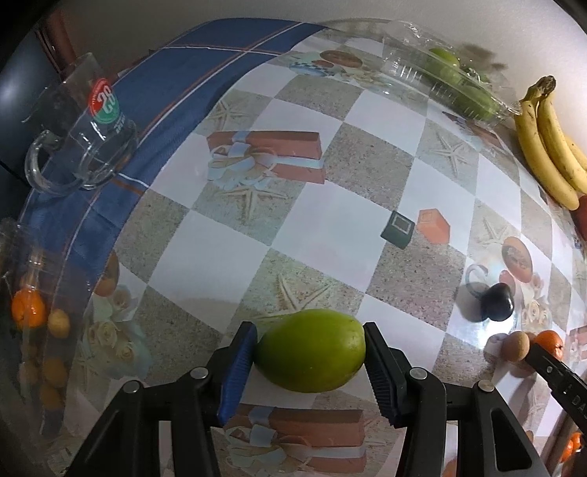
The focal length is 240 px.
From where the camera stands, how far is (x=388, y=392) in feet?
0.21

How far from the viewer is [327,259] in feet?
0.49

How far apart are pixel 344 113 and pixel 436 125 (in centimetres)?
9.8

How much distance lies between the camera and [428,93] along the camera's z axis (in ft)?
0.72

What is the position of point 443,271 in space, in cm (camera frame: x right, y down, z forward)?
(10.7, 2.1, 14.7)

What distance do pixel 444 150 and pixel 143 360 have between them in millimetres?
299

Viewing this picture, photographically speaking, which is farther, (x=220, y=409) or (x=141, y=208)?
(x=141, y=208)

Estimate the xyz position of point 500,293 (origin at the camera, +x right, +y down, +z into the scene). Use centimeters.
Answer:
(14.5, 3.4, 11.9)

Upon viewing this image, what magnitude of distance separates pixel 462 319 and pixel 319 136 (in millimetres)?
178

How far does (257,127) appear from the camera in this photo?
18.6cm

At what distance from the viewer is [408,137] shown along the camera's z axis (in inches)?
7.25

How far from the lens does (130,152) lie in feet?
0.60

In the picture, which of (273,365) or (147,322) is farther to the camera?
(147,322)

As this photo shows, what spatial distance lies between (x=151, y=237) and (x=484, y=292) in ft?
0.84

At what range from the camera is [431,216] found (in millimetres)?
160

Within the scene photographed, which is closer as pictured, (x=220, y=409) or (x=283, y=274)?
(x=220, y=409)

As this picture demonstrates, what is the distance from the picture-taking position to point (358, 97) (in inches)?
7.83
